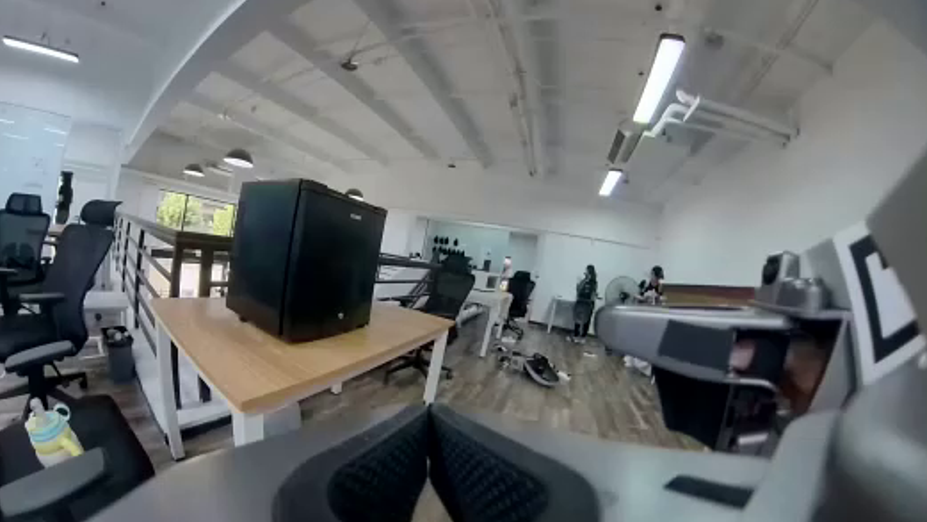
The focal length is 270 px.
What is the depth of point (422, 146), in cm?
636.0
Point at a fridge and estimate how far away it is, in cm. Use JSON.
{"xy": [305, 282], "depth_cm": 78.0}
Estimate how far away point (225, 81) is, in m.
3.657
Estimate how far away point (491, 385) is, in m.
2.617
